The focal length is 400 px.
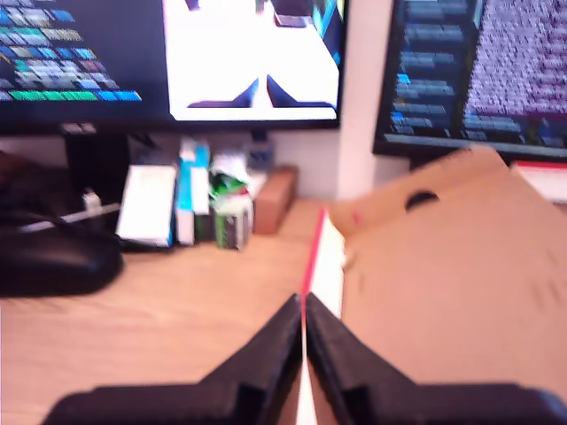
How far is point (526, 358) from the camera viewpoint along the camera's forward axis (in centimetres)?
22.5

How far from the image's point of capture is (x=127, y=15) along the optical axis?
447 millimetres

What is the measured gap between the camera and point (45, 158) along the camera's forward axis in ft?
2.199

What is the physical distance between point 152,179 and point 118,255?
10.7 cm

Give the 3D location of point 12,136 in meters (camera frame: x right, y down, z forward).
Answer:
(-0.337, -0.101, 0.483)

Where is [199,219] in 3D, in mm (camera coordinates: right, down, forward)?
(-110, -2, 469)

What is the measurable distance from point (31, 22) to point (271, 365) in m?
0.509

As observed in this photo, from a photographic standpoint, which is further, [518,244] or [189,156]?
[189,156]

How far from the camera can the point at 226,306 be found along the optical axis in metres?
0.382

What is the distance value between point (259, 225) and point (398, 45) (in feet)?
0.879

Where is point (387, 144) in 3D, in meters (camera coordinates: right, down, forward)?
(0.117, -0.095, 0.498)

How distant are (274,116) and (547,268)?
0.364 meters

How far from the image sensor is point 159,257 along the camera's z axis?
46.0 cm

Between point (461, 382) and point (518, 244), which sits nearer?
point (461, 382)

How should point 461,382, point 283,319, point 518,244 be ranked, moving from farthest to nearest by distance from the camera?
1. point 518,244
2. point 461,382
3. point 283,319

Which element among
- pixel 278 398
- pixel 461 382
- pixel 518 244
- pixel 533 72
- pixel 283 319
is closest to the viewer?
pixel 278 398

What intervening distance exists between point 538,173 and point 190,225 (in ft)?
1.299

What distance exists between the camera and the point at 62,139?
65.6 cm

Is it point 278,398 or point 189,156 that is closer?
point 278,398

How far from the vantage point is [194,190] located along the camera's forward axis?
18.08 inches

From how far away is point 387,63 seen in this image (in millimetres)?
466

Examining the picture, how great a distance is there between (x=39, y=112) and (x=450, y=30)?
47.7 cm

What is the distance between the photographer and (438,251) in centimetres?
35.8
